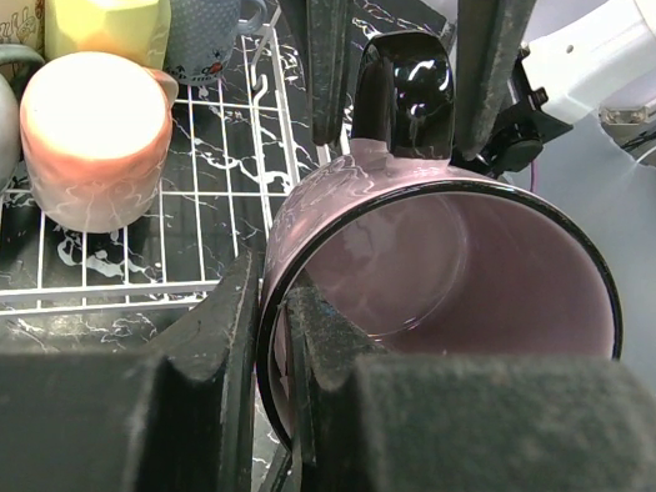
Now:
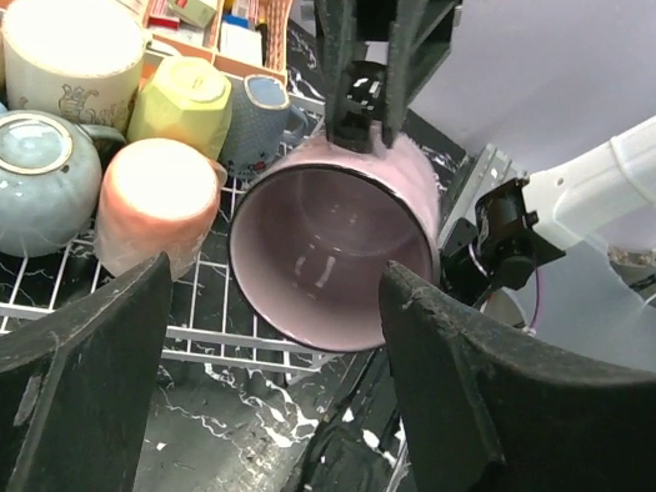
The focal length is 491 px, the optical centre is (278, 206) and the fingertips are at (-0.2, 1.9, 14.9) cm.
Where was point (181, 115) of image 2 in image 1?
[105, 18]
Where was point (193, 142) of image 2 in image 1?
[126, 51]
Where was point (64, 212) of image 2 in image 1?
out of view
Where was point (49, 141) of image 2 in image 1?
out of view
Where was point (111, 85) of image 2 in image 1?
out of view
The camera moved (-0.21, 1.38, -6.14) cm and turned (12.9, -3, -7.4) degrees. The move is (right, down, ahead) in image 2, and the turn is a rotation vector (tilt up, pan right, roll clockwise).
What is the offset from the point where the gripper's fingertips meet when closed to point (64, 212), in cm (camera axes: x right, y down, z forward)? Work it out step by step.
In image 1: out of view, so can't triangulate
Depth ~ 32.9 cm
Right of the camera = (x - centre x) * depth / focal length = (64 - 278) * 32.9 / 491 = -14.3 cm
Down from the camera = (y - centre y) * depth / focal length = (212 - 206) * 32.9 / 491 = 0.4 cm
From the fingertips = (right, down, depth) - fingertips = (-14.3, 0.4, 32.9) - (-0.2, 1.9, 14.9) = (-14.1, -1.5, 18.0) cm
Would the fingertips close on that exact spot? no
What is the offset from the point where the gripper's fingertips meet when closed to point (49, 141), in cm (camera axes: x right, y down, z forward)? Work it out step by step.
In image 1: out of view, so can't triangulate
Depth ~ 33.1 cm
Right of the camera ~ -15.6 cm
Down from the camera ~ -4.4 cm
From the fingertips = (right, down, depth) - fingertips = (-15.6, -4.4, 33.1) - (-0.2, 1.9, 14.9) = (-15.4, -6.3, 18.2) cm
Would the fingertips close on that exact spot? no
